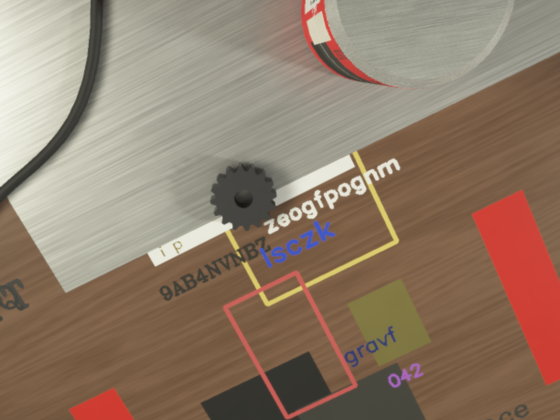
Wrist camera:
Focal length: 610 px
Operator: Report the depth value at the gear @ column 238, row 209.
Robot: roughly 346 mm
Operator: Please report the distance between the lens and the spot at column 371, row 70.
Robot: roughly 238 mm
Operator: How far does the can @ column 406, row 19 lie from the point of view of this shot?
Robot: roughly 232 mm
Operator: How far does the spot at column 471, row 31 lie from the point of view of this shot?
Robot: roughly 234 mm
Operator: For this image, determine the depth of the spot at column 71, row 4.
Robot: roughly 327 mm
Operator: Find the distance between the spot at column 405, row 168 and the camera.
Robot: roughly 359 mm
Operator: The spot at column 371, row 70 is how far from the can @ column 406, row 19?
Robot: roughly 23 mm
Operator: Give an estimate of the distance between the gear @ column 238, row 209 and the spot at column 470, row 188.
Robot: roughly 139 mm
